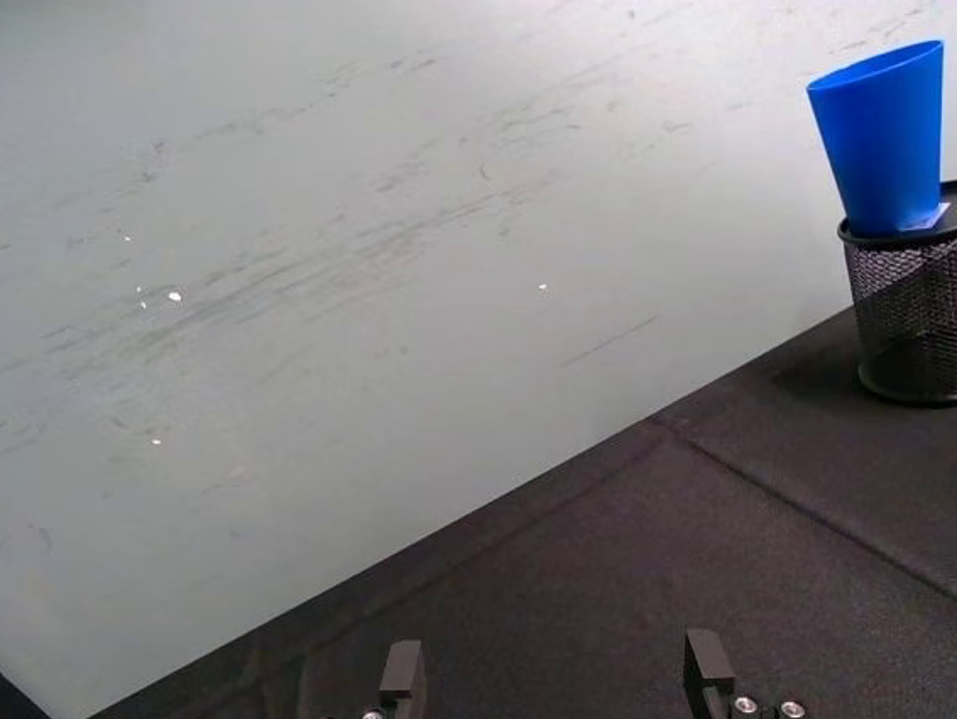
**Question:** How much does the blue cup measure along its longest side?
**Answer:** I'd put the blue cup at 9.3 centimetres.

**Question:** Give the depth of the blue cup relative to the camera.
**Answer:** I'd say 32.2 centimetres.

